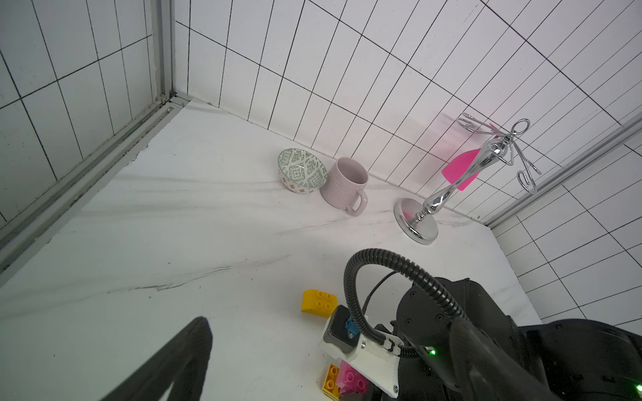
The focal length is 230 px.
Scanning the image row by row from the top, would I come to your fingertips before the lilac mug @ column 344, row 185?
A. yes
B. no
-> B. no
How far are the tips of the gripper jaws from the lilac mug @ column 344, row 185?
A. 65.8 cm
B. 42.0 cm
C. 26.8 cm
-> B. 42.0 cm
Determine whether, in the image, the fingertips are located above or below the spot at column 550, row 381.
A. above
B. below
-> A. above
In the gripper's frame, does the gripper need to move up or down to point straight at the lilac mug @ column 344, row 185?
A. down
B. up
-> A. down
